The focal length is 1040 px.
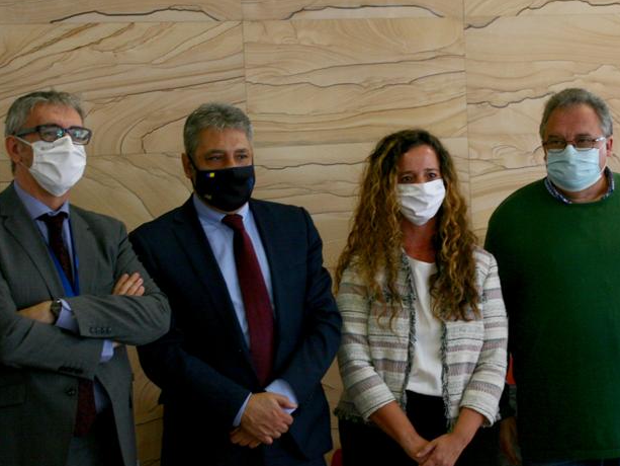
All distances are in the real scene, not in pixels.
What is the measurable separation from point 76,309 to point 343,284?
77 cm

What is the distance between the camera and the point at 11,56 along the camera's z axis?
3606mm

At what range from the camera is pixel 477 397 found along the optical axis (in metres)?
2.83

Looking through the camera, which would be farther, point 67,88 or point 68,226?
point 67,88

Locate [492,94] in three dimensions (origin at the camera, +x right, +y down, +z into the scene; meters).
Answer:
(0.73, -0.55, 4.17)

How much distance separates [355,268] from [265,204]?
1.13 ft

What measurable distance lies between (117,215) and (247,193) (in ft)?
3.03

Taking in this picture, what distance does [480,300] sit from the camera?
289cm

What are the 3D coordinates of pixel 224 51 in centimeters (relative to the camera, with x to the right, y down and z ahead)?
(-31, -66, 383)

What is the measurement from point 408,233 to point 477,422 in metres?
0.58

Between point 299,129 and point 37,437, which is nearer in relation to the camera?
point 37,437

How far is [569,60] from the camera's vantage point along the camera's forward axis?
14.0 feet

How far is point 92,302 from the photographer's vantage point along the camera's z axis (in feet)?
9.01

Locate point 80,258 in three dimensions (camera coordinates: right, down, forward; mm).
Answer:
(-634, 72, 2873)

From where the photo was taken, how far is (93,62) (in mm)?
3696

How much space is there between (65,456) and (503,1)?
2.54m

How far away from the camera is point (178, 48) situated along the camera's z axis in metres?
3.78

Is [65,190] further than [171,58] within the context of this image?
No

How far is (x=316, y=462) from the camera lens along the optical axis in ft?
9.62

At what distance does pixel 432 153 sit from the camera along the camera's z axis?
9.86ft

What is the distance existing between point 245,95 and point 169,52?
1.04ft
